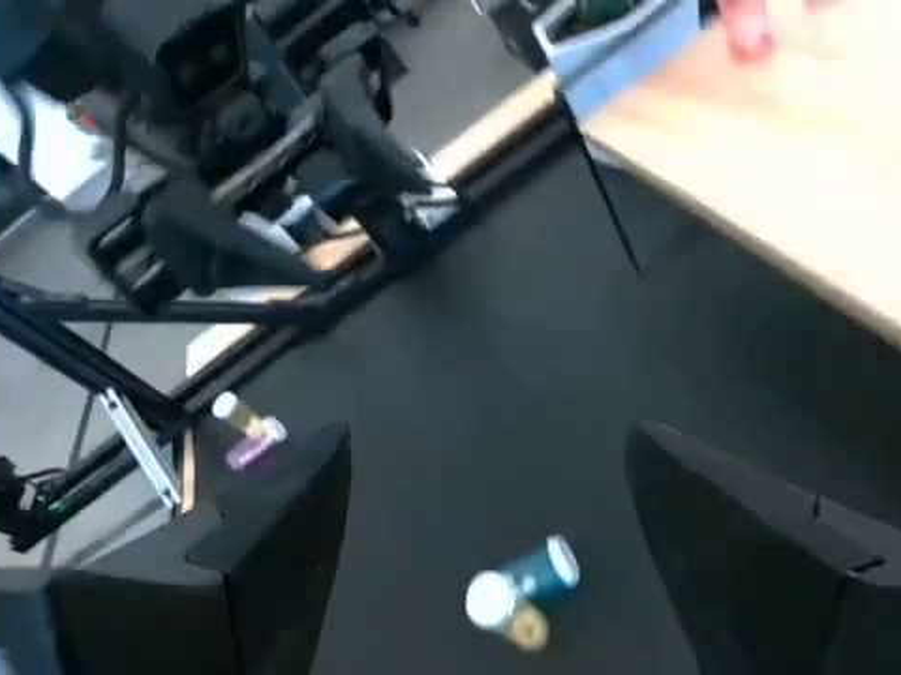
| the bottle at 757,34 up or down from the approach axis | up |
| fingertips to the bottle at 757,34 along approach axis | 30.2 cm |
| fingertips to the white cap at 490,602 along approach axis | 16.8 cm |
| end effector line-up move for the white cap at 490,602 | right: 2.4 cm, down: 19.9 cm |
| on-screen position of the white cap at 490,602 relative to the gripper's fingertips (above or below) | below |
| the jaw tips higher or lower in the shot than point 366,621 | higher |
